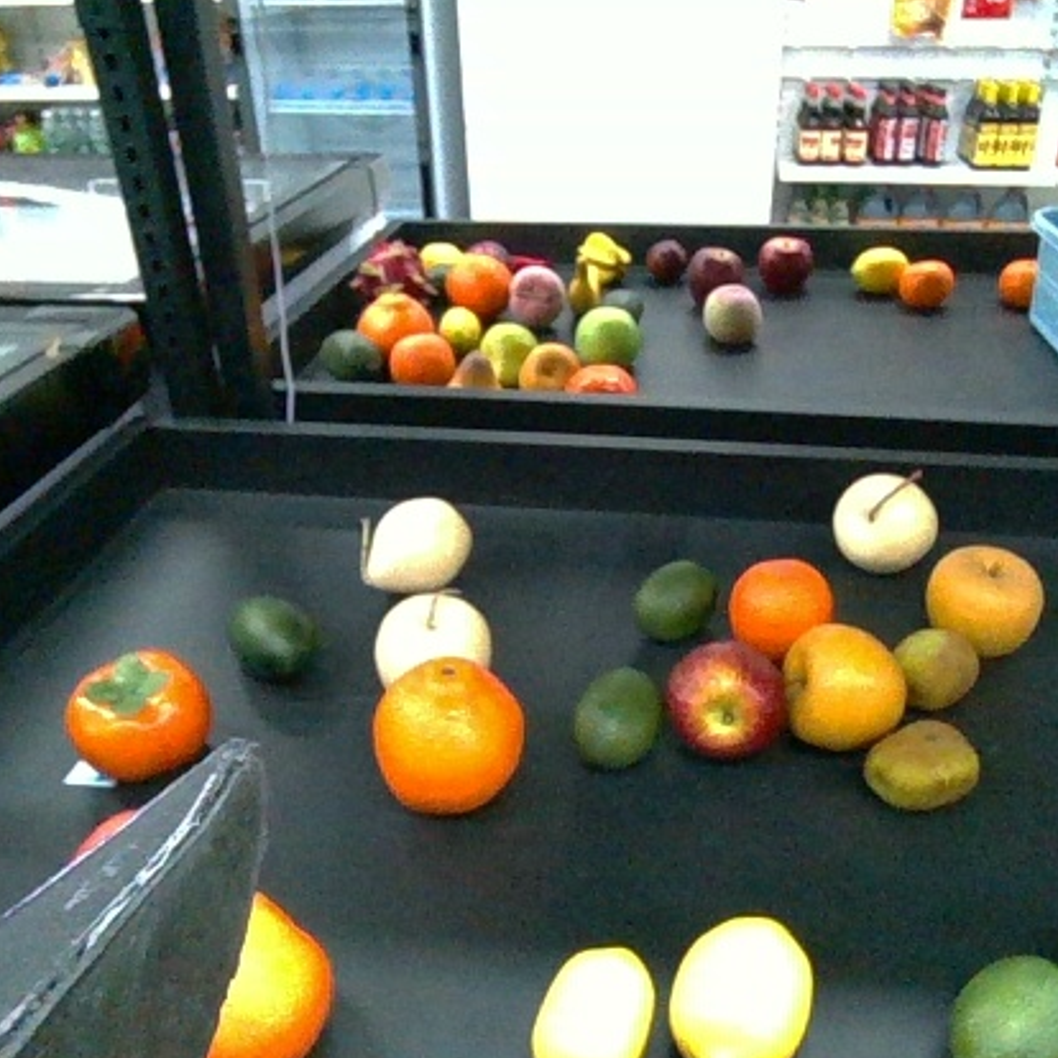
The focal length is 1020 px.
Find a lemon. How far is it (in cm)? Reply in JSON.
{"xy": [744, 1003], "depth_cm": 49.8}
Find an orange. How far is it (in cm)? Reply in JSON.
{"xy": [448, 734], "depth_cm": 62.8}
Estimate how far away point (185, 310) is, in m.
0.977
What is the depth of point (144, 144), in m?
0.875
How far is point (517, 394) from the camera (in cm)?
112.9
